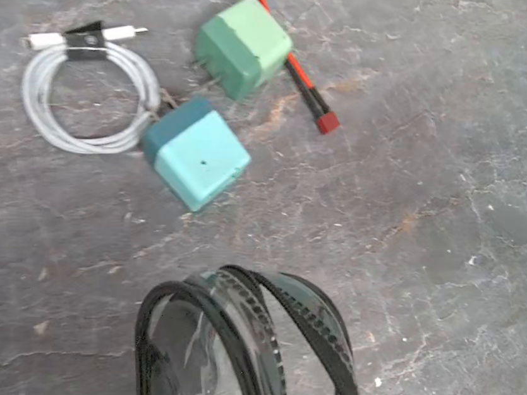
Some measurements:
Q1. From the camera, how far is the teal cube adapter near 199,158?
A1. About 22.3 cm.

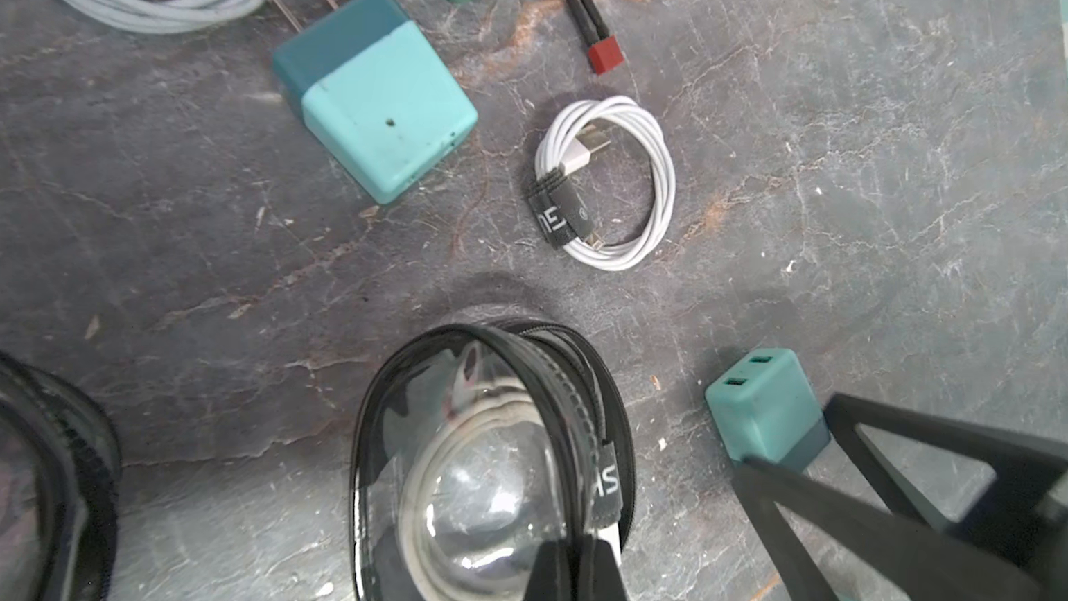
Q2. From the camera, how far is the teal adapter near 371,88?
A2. About 13.5 cm.

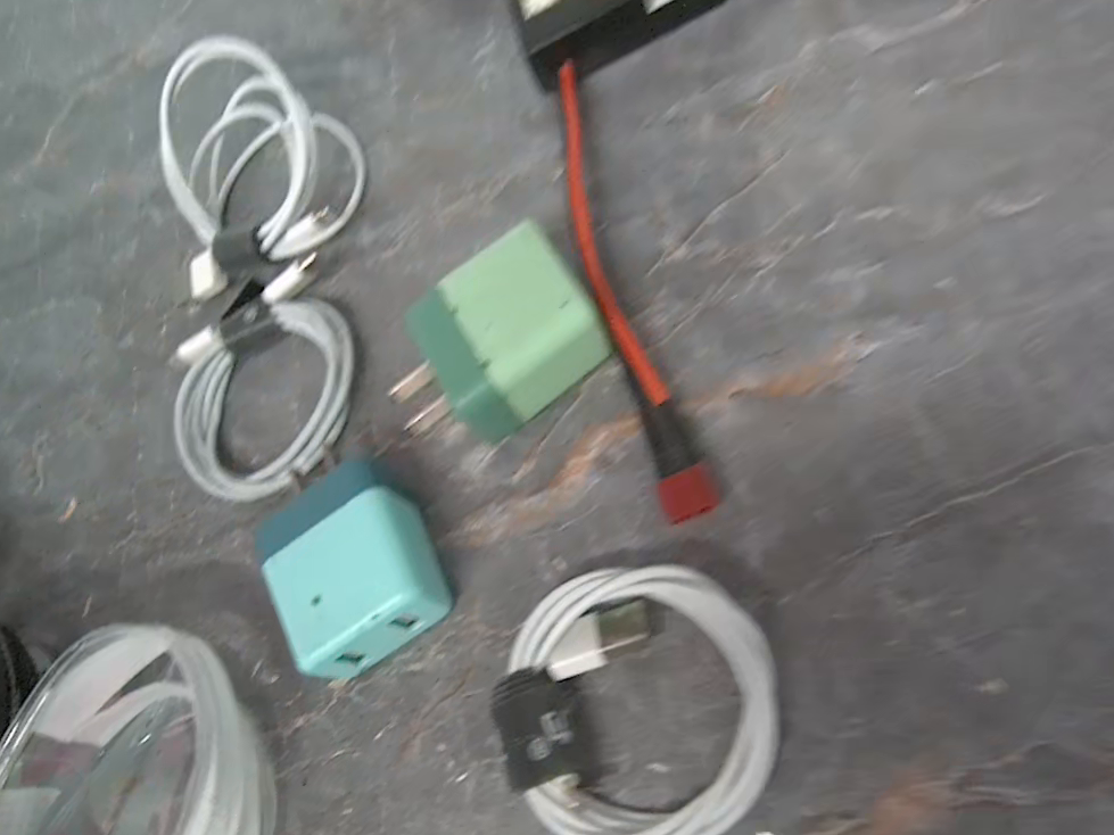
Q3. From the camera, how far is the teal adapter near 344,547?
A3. About 20.6 cm.

